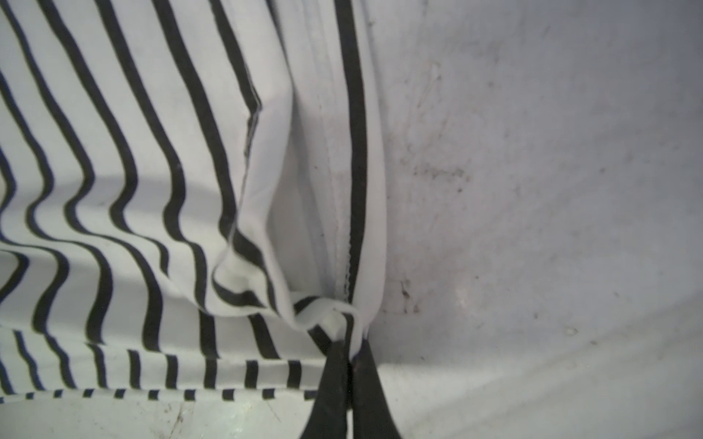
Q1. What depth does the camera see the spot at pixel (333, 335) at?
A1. 9.0 centimetres.

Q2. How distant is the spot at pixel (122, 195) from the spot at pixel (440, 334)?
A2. Roughly 12.6 centimetres.

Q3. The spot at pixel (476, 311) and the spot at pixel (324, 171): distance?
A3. About 7.0 centimetres apart.

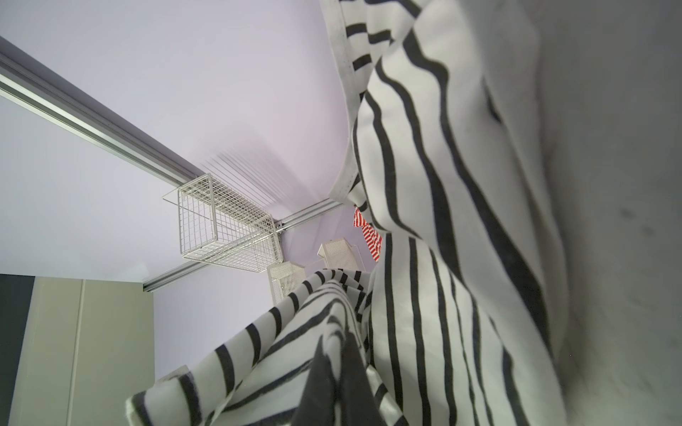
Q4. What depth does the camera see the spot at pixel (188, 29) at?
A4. 32.2 centimetres.

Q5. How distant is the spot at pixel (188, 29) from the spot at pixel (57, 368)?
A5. Roughly 98.1 centimetres.

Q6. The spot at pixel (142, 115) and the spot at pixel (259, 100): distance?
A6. About 19.0 centimetres apart.

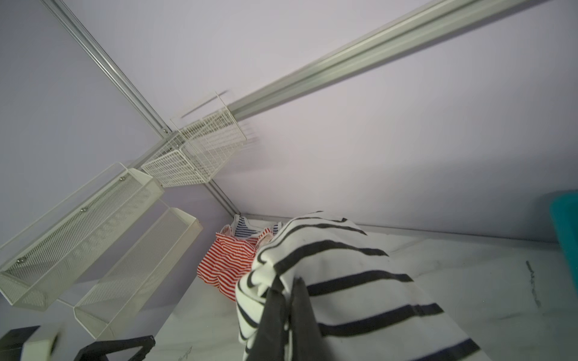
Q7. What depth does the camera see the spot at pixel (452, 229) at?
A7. 43.3 centimetres.

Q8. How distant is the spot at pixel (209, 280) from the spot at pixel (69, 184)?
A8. Roughly 45.0 centimetres.

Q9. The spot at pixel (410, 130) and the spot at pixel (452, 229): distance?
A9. About 24.5 centimetres apart.

